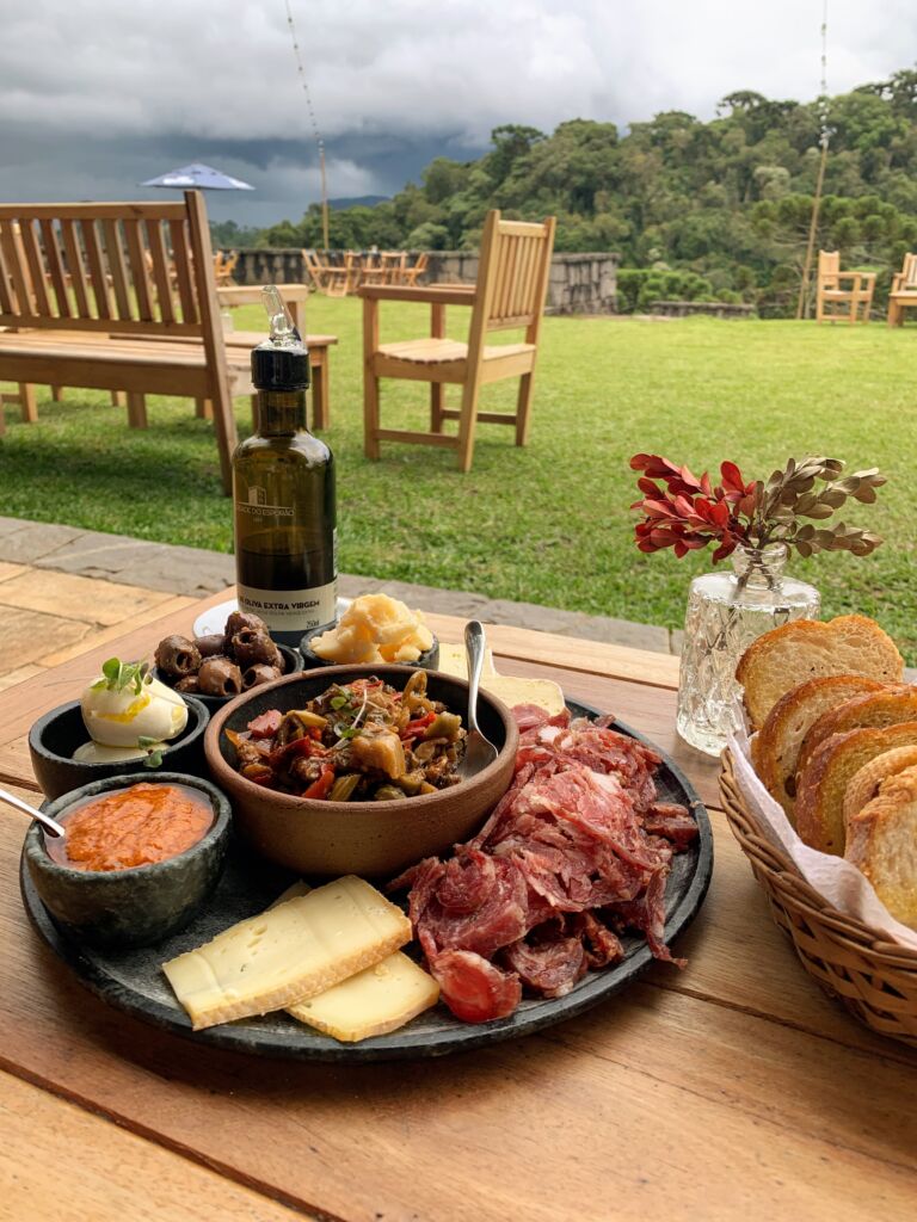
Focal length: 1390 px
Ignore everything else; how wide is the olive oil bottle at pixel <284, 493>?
About 72 millimeters
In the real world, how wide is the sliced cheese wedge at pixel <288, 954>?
About 45 millimeters
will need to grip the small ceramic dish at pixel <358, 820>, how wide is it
About 146 millimeters
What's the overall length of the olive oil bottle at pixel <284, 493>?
About 257 millimeters
